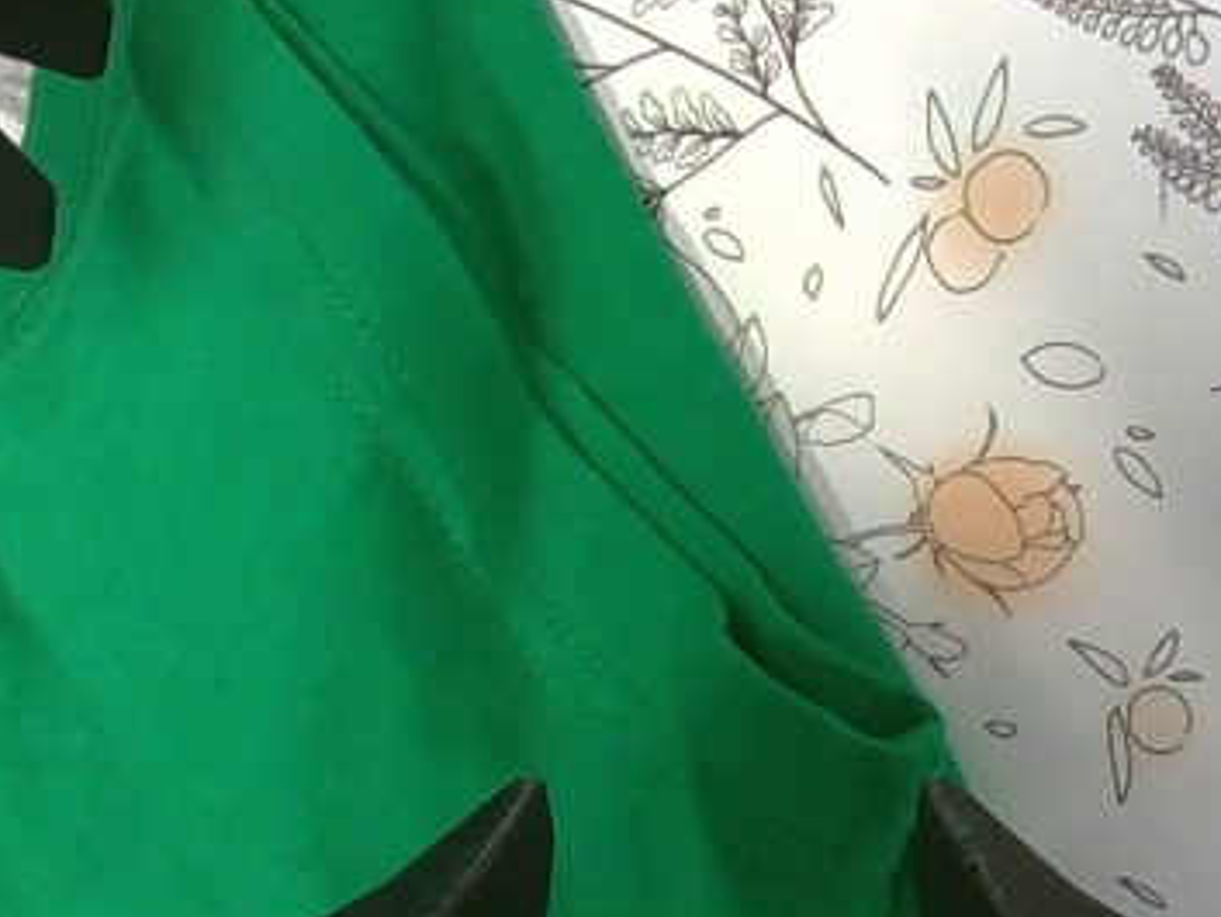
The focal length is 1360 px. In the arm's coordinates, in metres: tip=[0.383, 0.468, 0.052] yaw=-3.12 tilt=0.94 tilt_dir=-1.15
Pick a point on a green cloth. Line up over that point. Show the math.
Green cloth: at (351, 500)
Spot straight below the gripper: (801, 791)
Error right in the image ≈ -0.054 m
Error up in the image ≈ 0.035 m
Image right, in the arm's axes = (cos(yaw), sin(yaw)) = (cos(-3.12), sin(-3.12)) = (-1.000, -0.022)
Image up, in the arm's axes = (-sin(yaw), cos(yaw)) = (0.022, -1.000)
Move = error right * image right + error up * image up = -0.054 * (-1.000, -0.022) + 0.035 * (0.022, -1.000) = (0.055, -0.034) m
New position = tip + move = (0.383, 0.468) + (0.055, -0.034) = (0.438, 0.434) m
Distance to move = sqrt(0.055^2 + (-0.034)^2) = 0.065 m
Lined up to begin with (within 0.02 m)? 0.065 >= 0.02, so no
